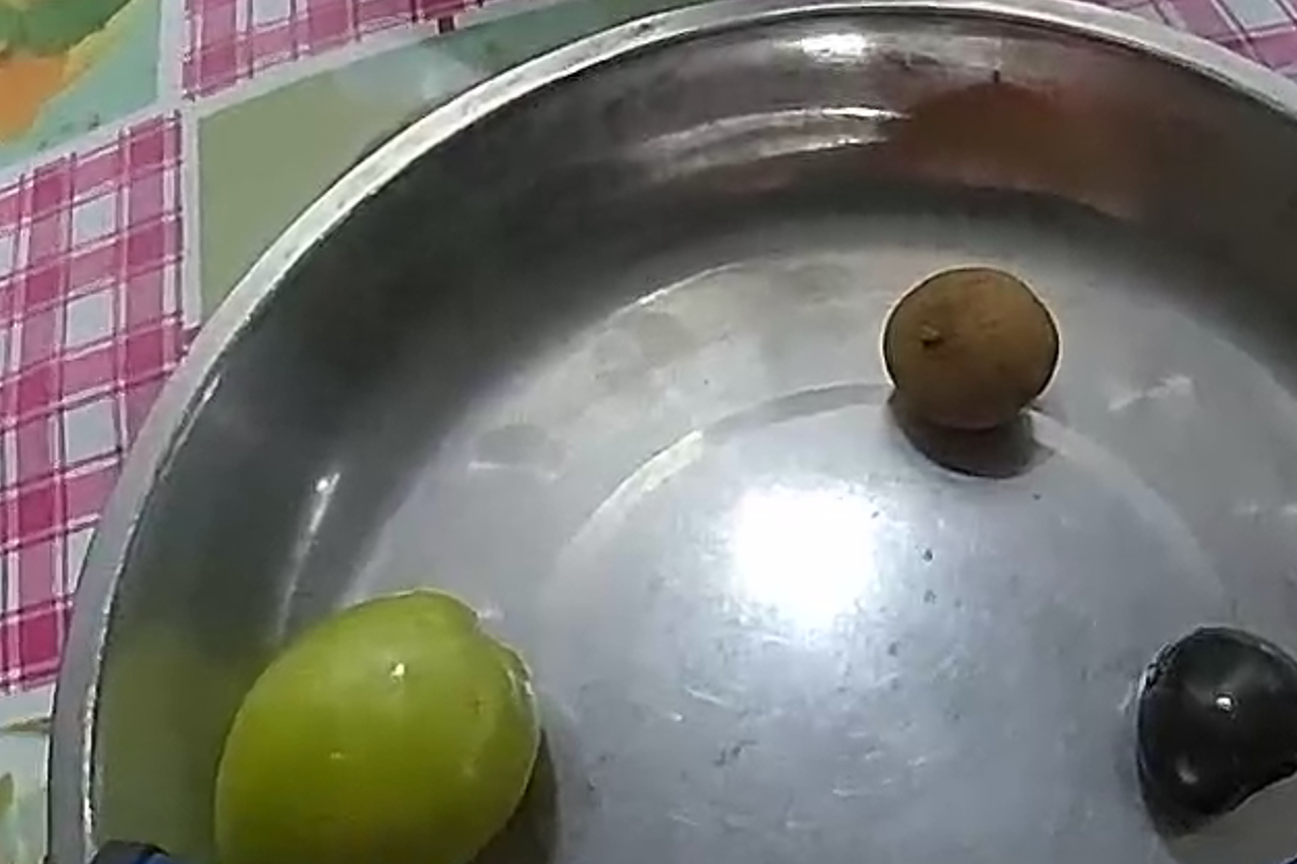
I need the width of the brown fruit located at <964, 344>. A rough figure will do. Reply in plain English.

The brown fruit located at <964, 344> is roughly 3 cm across.

Say the depth of the brown fruit located at <964, 344>. A rough figure will do. Reply in plain English.

In this image, the depth of the brown fruit located at <964, 344> is roughly 18 cm.

